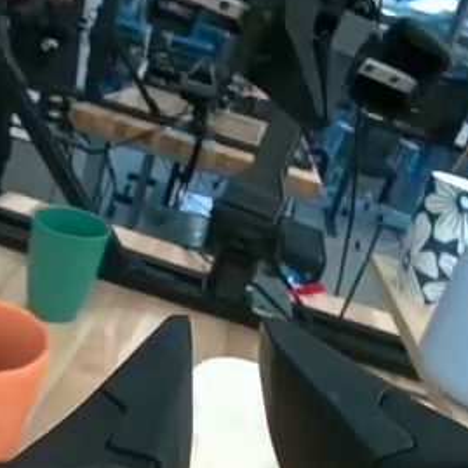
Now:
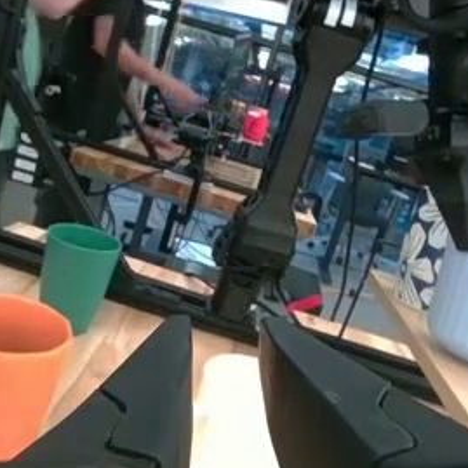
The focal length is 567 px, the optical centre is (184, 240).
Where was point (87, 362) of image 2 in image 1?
[77, 349]
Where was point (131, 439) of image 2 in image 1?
on the gripper
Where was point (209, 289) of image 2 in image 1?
[206, 265]
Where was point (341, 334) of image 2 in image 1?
[343, 314]
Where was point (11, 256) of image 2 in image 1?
out of view
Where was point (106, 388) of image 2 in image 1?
on the gripper
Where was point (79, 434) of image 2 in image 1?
on the gripper
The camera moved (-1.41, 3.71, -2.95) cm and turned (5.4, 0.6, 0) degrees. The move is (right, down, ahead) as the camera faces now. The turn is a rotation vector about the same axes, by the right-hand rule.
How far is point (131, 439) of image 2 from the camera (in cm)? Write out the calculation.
Match in image 1: it moves with the camera, so can't triangulate
Depth ≈ 6.1 cm
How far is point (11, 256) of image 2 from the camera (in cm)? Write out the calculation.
Match in image 1: out of view, so can't triangulate
Depth ≈ 72.6 cm
